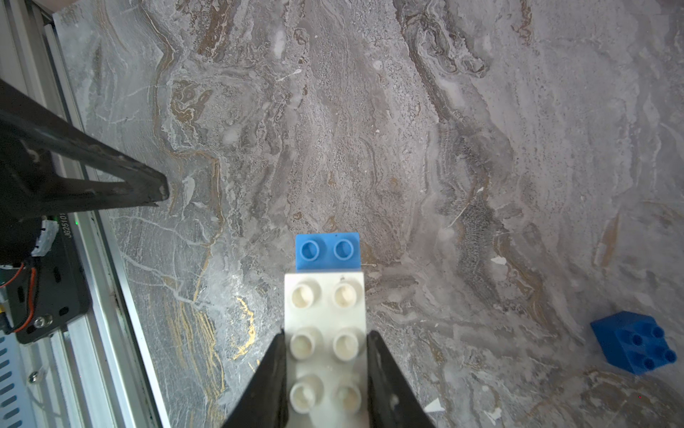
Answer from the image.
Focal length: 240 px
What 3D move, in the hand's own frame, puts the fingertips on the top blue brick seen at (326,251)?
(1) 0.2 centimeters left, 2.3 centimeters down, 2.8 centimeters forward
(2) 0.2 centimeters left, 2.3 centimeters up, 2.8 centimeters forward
(2)
